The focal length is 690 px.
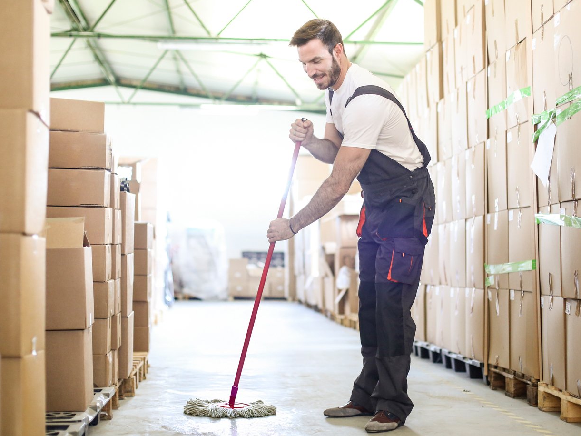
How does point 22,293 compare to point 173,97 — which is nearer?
point 22,293

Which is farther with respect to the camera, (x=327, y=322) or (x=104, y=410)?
(x=327, y=322)

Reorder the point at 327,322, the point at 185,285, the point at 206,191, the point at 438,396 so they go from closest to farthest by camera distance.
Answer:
the point at 438,396 → the point at 327,322 → the point at 185,285 → the point at 206,191

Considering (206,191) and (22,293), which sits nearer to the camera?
(22,293)

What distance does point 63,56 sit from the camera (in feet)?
47.3

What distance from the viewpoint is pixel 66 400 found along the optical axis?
114 inches

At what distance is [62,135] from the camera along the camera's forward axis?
134 inches

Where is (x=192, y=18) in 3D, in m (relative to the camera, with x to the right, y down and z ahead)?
(-1.70, -3.48, 12.13)

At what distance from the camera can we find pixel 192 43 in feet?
38.3

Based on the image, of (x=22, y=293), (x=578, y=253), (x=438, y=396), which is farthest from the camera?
(x=438, y=396)

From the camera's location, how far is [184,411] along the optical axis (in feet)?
11.7

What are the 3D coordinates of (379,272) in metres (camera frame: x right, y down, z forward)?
(0.42, 0.26, 3.27)

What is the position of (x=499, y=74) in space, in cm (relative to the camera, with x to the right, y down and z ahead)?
(129, -88, 422)

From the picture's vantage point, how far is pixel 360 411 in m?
3.50

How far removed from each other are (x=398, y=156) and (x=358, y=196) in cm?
596

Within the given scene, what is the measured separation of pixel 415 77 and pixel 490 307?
2574 millimetres

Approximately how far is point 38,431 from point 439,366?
3788 millimetres

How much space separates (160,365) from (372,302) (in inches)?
102

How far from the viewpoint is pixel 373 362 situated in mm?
3488

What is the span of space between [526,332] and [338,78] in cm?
174

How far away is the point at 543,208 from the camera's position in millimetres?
3621

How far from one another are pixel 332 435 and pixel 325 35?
185 centimetres

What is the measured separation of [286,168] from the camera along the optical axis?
1783cm
